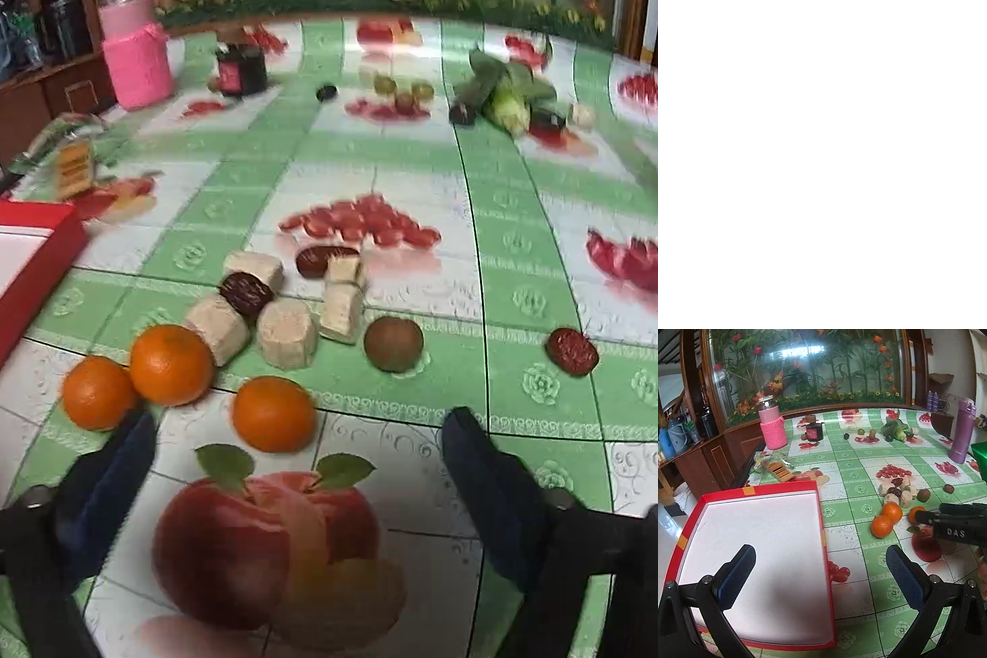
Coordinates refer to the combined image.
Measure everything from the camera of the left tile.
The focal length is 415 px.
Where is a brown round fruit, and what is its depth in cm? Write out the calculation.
Position in the image: (392, 343)
Opposite edges: (363, 344), (424, 344)
Span in pixels = 424 - 363 = 61 px
Physical span ≈ 2.6 cm
Depth = focal length * physical span / span in pixels = 415 * 2.6 / 61 = 17.7 cm
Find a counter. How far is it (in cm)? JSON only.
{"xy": [504, 236], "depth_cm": 23.2}
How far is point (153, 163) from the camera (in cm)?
33.5
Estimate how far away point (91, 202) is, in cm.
29.9
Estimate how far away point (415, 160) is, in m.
0.30
